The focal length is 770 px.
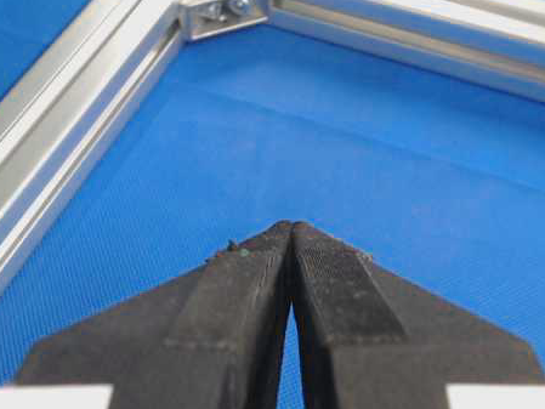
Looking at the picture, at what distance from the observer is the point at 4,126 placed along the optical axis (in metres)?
0.27

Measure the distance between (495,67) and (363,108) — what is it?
0.06 metres

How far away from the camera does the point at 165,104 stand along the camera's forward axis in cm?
30.7

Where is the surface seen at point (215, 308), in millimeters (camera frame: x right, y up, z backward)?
(-7, -12, -91)

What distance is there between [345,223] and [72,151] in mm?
99

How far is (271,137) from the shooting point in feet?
0.97

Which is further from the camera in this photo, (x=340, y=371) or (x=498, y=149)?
(x=498, y=149)

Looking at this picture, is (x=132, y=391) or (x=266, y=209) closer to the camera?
(x=132, y=391)

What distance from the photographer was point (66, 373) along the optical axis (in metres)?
0.07

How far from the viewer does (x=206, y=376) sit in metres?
0.07

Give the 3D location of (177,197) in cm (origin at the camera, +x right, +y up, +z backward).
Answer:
(-3.4, 0.3, -27.6)

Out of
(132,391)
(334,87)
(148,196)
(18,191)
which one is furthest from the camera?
(334,87)

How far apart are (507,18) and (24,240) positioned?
0.20 m

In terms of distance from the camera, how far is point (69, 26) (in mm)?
305

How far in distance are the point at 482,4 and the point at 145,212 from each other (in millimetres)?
154

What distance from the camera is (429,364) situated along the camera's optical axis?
0.07 m

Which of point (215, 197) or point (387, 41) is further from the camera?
point (387, 41)

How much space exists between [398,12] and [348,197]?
0.08 m

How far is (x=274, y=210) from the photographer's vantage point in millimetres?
273

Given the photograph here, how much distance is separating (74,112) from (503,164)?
6.23 inches

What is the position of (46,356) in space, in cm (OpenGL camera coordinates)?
(-2.2, -1.5, -7.5)

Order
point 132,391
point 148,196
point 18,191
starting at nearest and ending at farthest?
point 132,391 < point 18,191 < point 148,196

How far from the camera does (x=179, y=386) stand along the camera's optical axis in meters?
0.07
